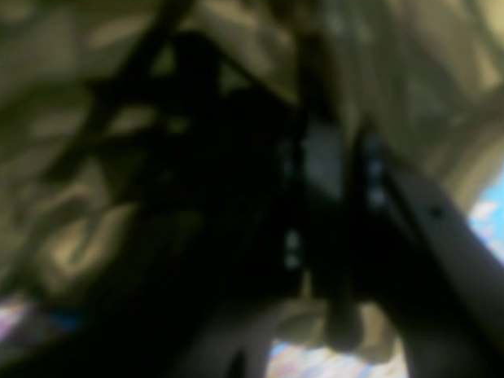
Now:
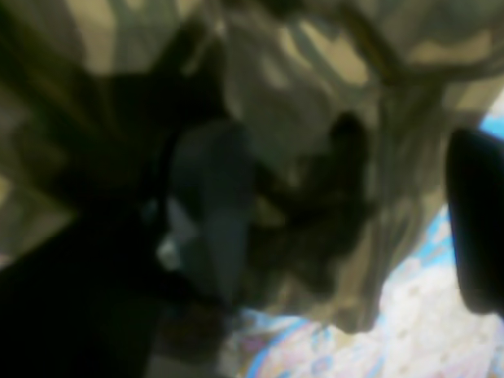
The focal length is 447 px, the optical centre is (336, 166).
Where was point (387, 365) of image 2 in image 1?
[371, 371]
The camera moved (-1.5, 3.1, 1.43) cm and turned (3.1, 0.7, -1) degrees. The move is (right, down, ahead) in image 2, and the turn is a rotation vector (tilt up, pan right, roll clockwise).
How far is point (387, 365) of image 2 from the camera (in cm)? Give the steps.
Match in image 1: (371, 371)
Lens distortion: small
With the camera's turn undone = (371, 371) rotated by (-3.1, -0.7, 1) degrees = (362, 401)
Disparity in y = 401 - 365 = 36 px
Pixels from centre = 401 - 166 = 235 px
Depth = (focal length * move down - pixels from centre * move ahead) / disparity = (447 * 3.1 - 235 * 1.43) / 36 = (1385.7 - 336.05) / 36 = 1049.65 / 36 = 29.2 cm
